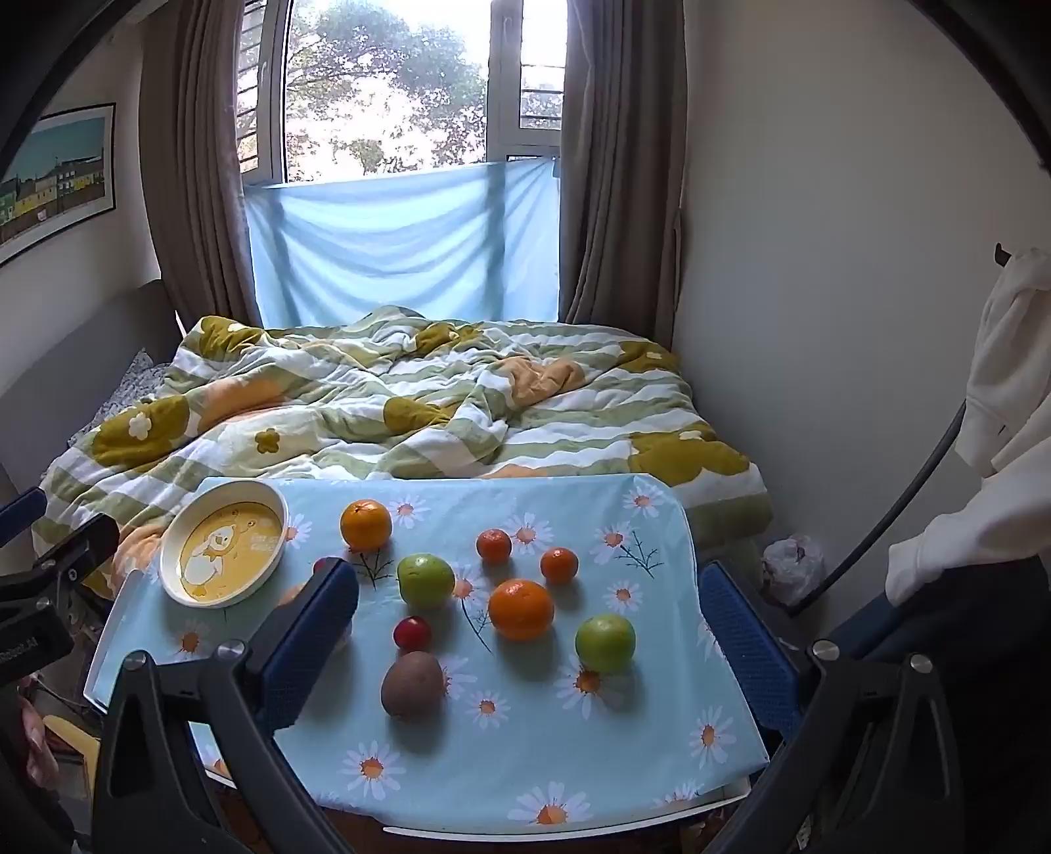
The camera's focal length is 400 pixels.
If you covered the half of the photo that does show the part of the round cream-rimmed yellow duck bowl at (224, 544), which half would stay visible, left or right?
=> right
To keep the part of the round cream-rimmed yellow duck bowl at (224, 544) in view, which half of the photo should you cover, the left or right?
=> right
